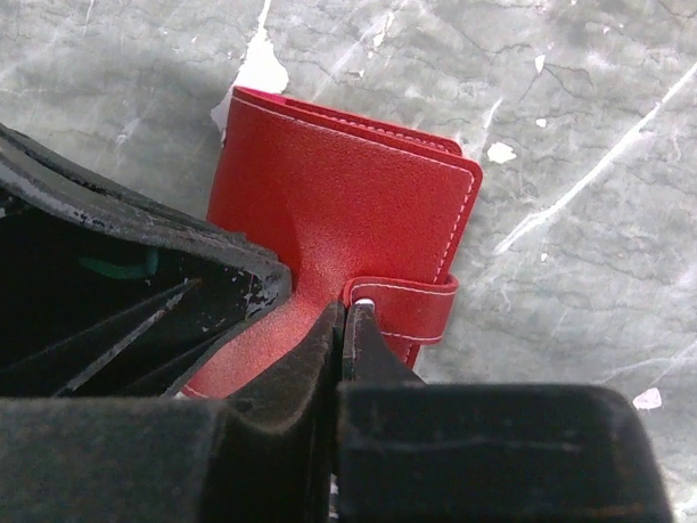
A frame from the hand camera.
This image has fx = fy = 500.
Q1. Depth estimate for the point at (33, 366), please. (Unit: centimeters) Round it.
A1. 10 centimeters.

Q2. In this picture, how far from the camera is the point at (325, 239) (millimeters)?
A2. 150 millimeters.

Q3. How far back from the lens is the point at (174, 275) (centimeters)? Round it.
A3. 12 centimeters.

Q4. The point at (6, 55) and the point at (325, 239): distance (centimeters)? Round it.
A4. 12 centimeters.

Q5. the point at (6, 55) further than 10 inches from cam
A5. No.

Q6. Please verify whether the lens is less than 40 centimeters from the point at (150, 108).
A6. Yes.

